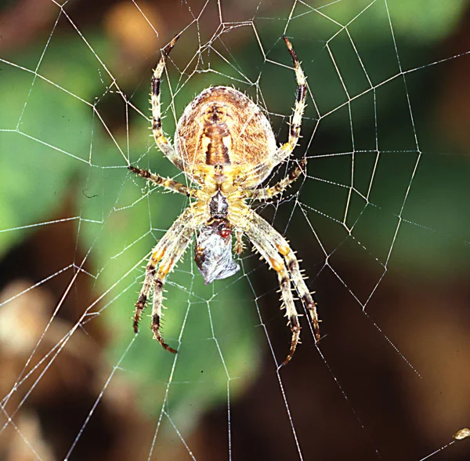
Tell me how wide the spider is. 19 mm
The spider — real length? 39 mm
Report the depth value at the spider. 78 mm
